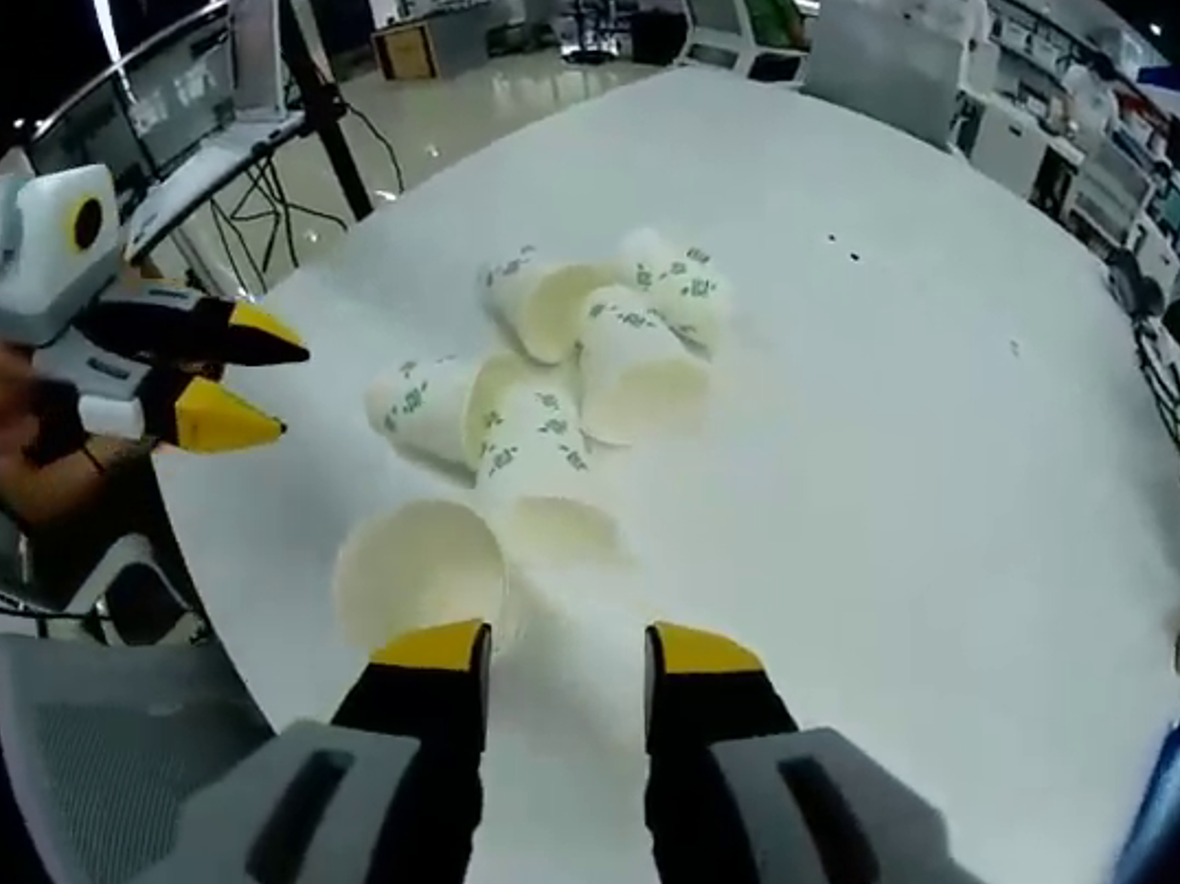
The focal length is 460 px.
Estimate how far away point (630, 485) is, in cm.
26.9
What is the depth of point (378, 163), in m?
2.458
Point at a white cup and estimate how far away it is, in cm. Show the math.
Pixel: (433, 404)
Endpoints: (422, 452), (454, 358)
Size in the image = sqrt((454 - 422)^2 + (452 - 358)^2) = 99 px
True size: about 5.8 cm
Depth = focal length * true size / size in the image = 460 * 5.8 / 99 = 26.9 cm
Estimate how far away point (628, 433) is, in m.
0.276
